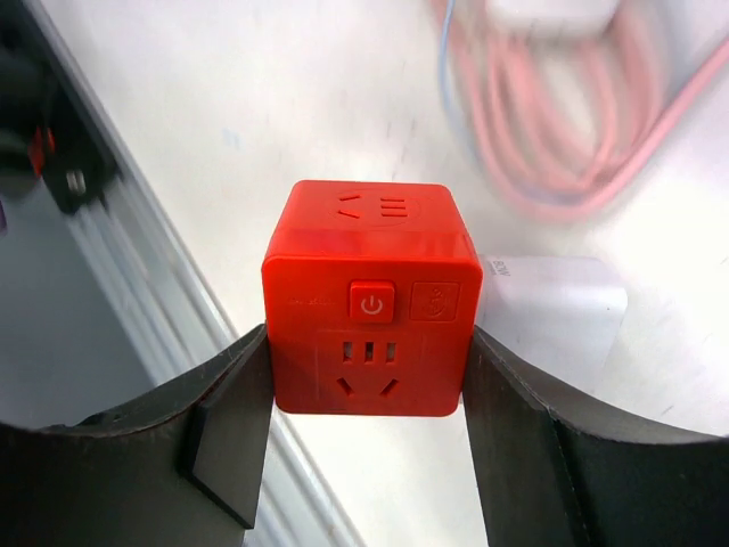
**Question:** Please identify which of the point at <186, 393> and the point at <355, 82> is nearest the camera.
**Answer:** The point at <186, 393>.

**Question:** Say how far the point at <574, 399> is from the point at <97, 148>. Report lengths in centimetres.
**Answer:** About 38.3 cm.

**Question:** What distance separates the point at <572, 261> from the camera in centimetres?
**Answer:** About 16.3 cm.

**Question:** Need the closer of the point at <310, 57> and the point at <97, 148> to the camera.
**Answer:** The point at <310, 57>.

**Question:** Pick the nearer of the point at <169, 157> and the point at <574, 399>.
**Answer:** The point at <574, 399>.

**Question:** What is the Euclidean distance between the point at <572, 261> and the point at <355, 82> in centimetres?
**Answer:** About 17.5 cm.

